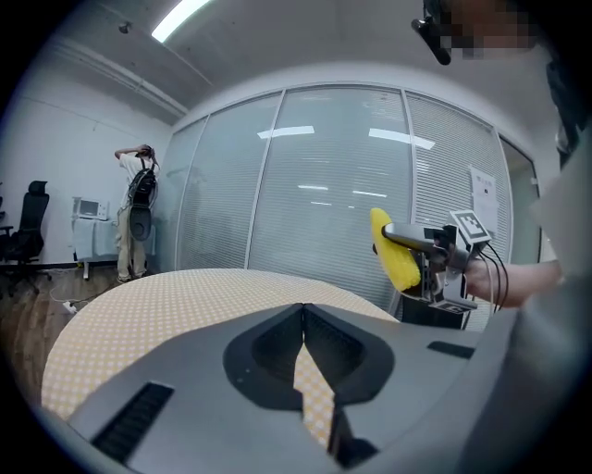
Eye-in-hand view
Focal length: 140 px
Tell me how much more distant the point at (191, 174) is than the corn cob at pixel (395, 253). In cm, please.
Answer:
It's 110.9 cm deeper.
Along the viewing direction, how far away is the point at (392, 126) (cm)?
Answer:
Estimated at 74.6 cm.
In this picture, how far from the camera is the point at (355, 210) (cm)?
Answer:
Close to 83.1 cm.
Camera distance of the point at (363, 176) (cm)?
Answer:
It's about 81.5 cm away.
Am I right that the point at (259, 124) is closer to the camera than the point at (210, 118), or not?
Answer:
yes
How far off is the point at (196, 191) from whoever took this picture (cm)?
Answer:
125.1 cm, roughly.
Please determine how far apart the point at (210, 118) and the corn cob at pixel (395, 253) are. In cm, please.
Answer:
Somewhere around 226.5 cm.
